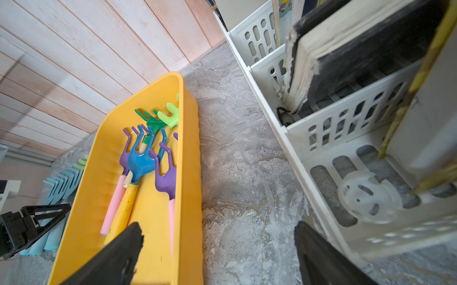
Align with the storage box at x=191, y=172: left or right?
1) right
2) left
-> 2
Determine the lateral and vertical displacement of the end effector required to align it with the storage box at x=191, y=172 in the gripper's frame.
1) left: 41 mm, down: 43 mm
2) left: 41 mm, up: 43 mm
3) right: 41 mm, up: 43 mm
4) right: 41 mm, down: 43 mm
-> 1
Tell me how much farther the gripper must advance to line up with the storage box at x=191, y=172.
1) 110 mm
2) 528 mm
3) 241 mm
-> 1
